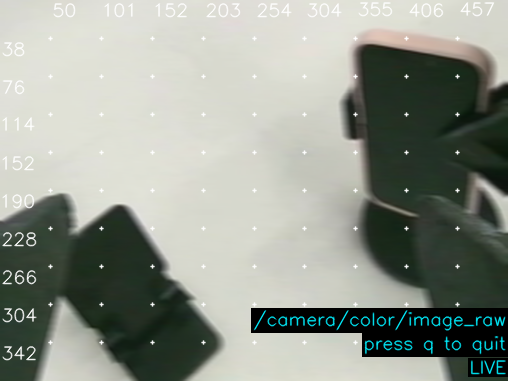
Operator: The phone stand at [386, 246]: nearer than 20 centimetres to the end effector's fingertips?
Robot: Nope.
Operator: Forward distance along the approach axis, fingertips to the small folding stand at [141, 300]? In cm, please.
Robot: Roughly 10.0 centimetres.
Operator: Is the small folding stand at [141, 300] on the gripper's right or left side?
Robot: Left.
